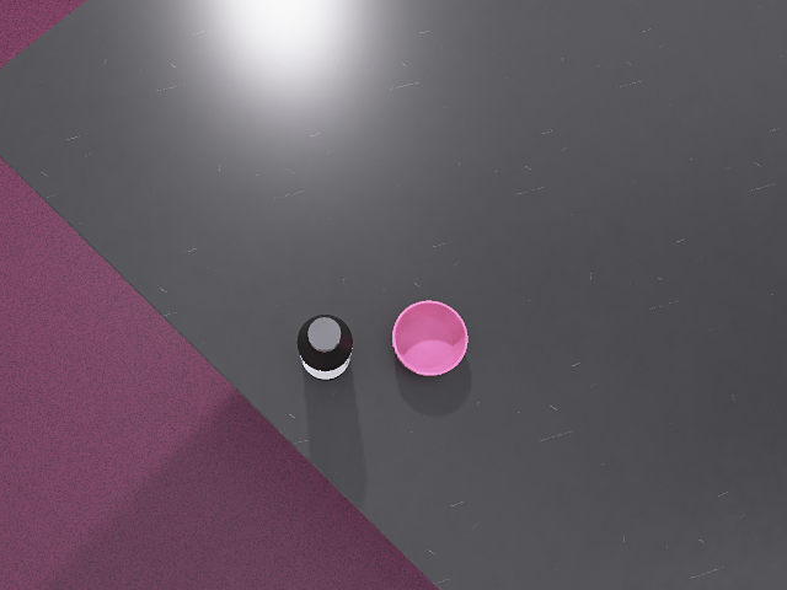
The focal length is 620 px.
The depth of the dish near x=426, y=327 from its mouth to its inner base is 30 mm.
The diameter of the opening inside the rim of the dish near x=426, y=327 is 78 mm.
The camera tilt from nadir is 15°.
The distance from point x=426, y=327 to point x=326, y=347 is 187 mm.
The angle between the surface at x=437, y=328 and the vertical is 89°.
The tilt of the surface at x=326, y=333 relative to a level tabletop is 0°.
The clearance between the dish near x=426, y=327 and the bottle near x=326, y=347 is 47 mm.
